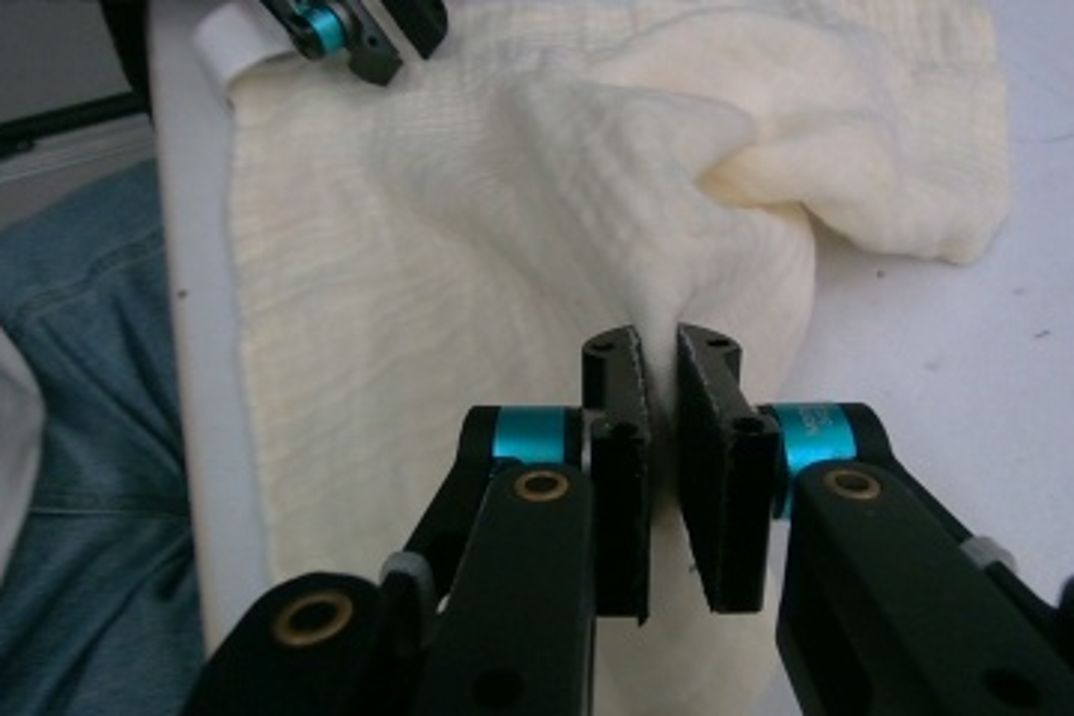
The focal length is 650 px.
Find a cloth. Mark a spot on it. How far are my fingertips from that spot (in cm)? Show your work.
Where the fingertips would meet: pixel (638, 395), depth ≈ 11.2 cm
Cloth: pixel (586, 180), depth ≈ 16.4 cm
Ahead = object depth - fingertip depth = 16.4 - 11.2 = 5.2 cm
Right of the fingertips ≈ -0.9 cm
Down from the fingertips ≈ -5.1 cm
Straight-line distance = √(ahead² + right² + down²) = √(5.2² + (-0.9)² + (-5.1)²) = 7.3 cm
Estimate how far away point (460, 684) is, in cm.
4.6
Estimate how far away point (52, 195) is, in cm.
114.5
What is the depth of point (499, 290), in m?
0.191
